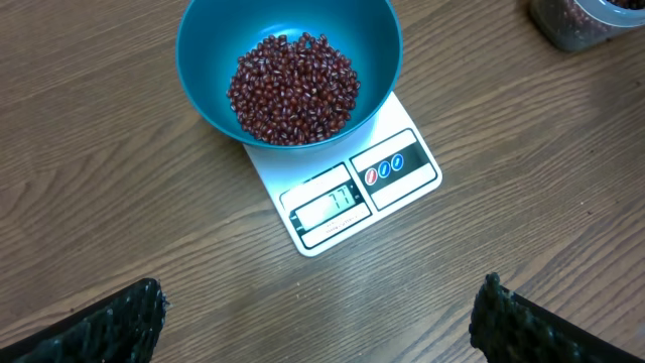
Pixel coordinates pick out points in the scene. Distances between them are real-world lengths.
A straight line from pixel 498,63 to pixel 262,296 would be 35 cm long.
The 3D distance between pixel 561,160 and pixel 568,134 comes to 3 cm.
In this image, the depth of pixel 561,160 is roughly 33 cm.
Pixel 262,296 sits 29 cm from the camera.
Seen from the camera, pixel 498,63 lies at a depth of 36 cm.
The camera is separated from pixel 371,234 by 31 cm.
